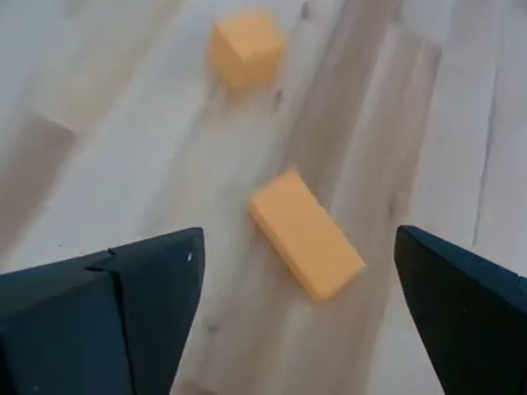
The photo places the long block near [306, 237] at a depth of 198 mm.
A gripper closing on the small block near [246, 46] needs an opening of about 44 mm.
